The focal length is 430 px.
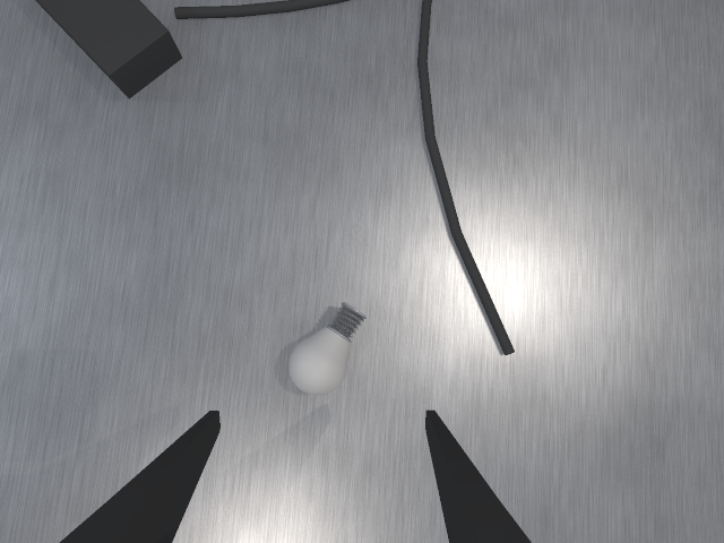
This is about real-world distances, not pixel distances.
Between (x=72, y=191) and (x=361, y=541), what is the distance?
7.24 inches

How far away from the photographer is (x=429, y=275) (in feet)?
0.61

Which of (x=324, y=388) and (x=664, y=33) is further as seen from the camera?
(x=664, y=33)

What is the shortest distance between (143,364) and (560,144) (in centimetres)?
20.7

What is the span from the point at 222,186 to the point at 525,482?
17.9 centimetres

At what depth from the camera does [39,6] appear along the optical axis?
0.610 ft

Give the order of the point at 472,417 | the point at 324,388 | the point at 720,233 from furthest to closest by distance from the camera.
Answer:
the point at 720,233 → the point at 472,417 → the point at 324,388

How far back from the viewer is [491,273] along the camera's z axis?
0.19 meters

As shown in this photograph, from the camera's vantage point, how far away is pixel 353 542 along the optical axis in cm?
17.0

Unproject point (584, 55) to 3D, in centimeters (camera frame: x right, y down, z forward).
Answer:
(10.8, -10.5, 20.9)

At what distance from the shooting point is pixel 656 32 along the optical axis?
0.21m

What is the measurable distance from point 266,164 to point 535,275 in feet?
0.42

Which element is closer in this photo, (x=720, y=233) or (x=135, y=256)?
(x=135, y=256)

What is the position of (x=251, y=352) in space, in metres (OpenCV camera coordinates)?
(-0.045, 0.033, 0.176)

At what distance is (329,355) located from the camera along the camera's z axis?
0.16 m

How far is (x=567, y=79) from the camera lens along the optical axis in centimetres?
20.6

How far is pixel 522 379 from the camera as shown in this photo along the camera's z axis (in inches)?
7.30
